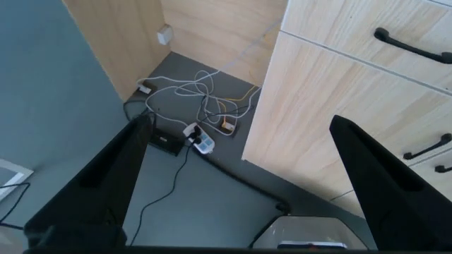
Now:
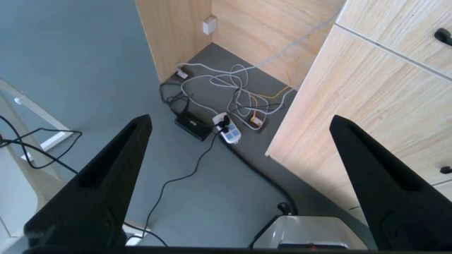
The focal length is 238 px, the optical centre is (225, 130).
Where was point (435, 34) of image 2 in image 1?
[374, 34]
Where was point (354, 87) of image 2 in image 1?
[311, 89]
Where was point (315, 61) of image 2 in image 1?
[269, 68]
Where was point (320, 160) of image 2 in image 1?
[294, 158]
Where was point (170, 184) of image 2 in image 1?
[149, 208]
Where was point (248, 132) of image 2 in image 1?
[222, 138]
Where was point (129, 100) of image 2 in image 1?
[92, 126]
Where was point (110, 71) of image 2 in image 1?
[67, 98]
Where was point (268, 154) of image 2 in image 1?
[244, 159]
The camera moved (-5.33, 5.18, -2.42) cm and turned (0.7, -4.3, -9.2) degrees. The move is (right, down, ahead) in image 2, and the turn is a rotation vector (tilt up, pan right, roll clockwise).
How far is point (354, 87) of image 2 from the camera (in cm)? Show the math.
Match in image 1: (311, 89)
Lens distortion: small
Corrected for the turn = (311, 89) rotated by (-0.7, 4.3, 9.2) degrees = (337, 107)
Parallax in y = 107 - 87 = 20 px
Pixels from centre = 107 - 130 = -23 px
Depth = (focal length × move down - pixels from centre × move ahead) / parallax = (238 × 5.18 - (-23) × (-2.42)) / 20 = (1232.84 - 55.66) / 20 = 1177.18 / 20 = 58.9 cm
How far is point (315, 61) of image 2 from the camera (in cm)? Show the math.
Match in image 1: (269, 68)
Lens distortion: small
Corrected for the turn = (269, 68) rotated by (-0.7, 4.3, 9.2) degrees = (297, 79)
Parallax in x = 297 - 315 = -18 px
Pixels from centre = 297 - 225 = 72 px
Depth = (focal length × move right - pixels from centre × move ahead) / parallax = (238 × (-5.33) - 72 × (-2.42)) / (-18) = (-1268.54 - (-174.24)) / (-18) = -1094.3 / (-18) = 60.8 cm
